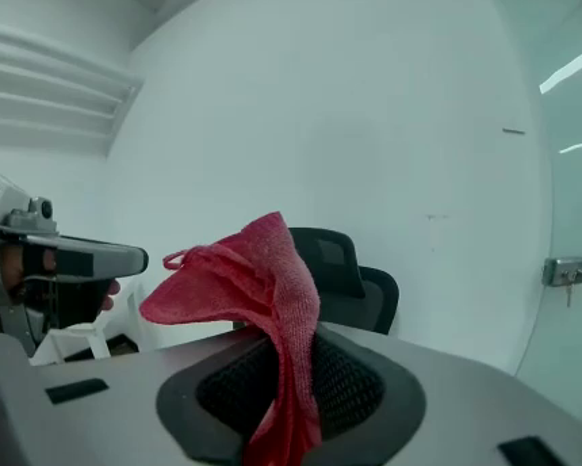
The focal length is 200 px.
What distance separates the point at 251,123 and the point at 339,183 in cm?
42.4

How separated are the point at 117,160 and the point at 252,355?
1.786 meters

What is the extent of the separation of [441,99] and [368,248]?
1.746ft

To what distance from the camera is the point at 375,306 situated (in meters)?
0.520

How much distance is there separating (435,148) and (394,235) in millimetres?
294

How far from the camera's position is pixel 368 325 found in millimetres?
523

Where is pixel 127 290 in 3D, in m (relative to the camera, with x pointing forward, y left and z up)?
(1.014, 0.957, -0.346)

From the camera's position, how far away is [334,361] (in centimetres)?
8.0

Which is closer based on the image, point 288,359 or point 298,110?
point 288,359

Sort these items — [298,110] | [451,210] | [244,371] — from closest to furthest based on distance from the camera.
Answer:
[244,371], [451,210], [298,110]

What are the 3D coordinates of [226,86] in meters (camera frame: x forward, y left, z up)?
(0.762, 0.291, 0.645)

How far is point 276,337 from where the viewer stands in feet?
0.307

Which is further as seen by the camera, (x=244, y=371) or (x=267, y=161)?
(x=267, y=161)

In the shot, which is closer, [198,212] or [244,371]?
[244,371]

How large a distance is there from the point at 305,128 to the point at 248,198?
33.3 cm

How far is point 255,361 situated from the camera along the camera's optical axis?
83 millimetres

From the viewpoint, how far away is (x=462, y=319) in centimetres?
50.8

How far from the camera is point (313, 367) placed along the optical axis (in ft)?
0.309

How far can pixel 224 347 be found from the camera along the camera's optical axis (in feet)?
0.268

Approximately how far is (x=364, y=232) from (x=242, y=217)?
0.455m

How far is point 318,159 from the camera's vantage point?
64.6 centimetres

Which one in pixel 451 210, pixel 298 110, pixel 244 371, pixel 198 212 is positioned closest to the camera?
pixel 244 371

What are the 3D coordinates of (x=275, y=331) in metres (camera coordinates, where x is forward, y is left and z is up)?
(0.095, 0.008, -0.048)
